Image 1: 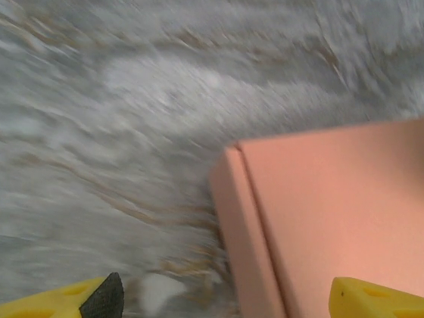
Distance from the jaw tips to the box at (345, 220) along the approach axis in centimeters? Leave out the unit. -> 4.0
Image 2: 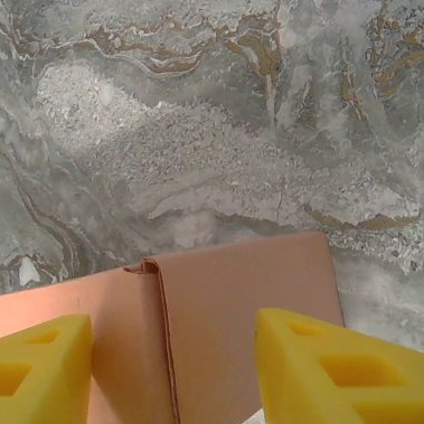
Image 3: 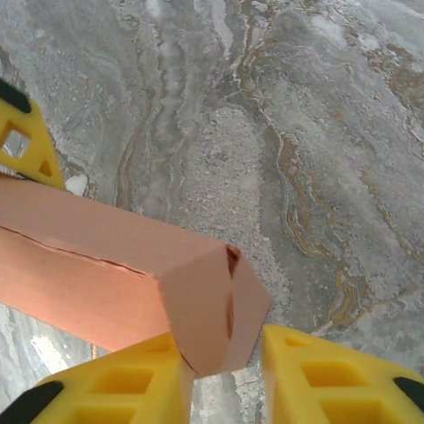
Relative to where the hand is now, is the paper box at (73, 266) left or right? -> left
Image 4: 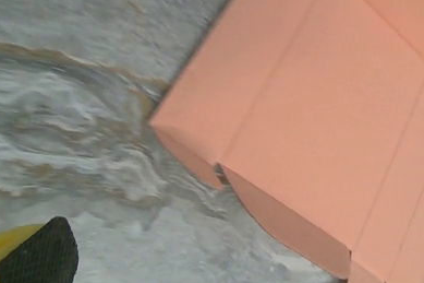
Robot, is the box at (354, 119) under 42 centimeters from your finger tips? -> yes
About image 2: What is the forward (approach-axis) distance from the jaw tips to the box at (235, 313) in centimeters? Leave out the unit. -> 1.5
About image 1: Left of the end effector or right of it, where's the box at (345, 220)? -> right
